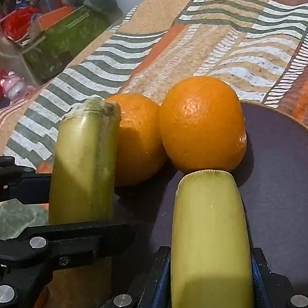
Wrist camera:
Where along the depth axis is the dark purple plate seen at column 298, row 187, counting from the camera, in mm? around 118 millimeters
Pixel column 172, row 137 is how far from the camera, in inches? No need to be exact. around 5 inches
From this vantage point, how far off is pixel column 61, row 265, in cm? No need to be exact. around 9 centimeters
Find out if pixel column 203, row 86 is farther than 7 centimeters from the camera yep
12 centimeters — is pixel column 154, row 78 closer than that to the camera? nope
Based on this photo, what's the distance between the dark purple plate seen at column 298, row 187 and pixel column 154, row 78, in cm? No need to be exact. around 20 centimeters
